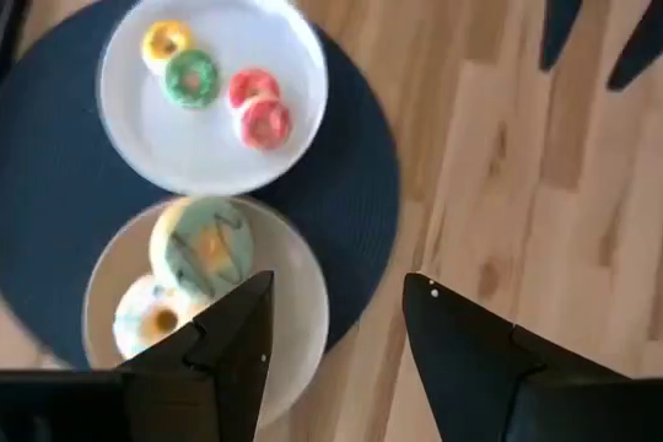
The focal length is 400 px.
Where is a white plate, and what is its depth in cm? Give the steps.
Pixel: (178, 145)
Endpoints: (98, 97), (325, 97)
Size in the image = 325 - 98 = 227 px
Real size ≈ 19.1 cm
Distance from the camera = focal length × real size / size in the image = 400 × 19.1 / 227 = 33.7 cm
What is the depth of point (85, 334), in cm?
31.7
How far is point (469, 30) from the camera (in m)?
0.371
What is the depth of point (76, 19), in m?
0.356
